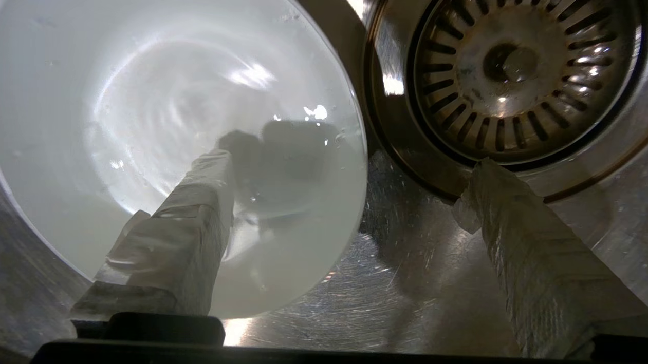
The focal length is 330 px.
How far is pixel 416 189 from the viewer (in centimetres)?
16.2

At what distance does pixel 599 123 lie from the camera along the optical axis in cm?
14.0

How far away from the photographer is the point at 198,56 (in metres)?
0.151

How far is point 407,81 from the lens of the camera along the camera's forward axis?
0.145m

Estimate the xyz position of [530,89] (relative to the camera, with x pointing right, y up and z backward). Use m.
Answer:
(0.094, 0.042, -0.149)

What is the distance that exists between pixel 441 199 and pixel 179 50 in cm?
14.1

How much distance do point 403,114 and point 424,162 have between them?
0.025 m

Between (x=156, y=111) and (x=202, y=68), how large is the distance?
0.109 ft

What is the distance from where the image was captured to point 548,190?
0.147 metres

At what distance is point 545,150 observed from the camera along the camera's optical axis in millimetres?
143

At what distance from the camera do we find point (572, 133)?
141 millimetres

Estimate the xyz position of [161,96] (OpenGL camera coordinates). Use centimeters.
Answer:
(-7.9, 4.2, -16.0)

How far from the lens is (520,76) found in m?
0.149

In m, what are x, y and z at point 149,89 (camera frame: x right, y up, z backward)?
(-0.084, 0.045, -0.159)

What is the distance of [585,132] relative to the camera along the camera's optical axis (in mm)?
140
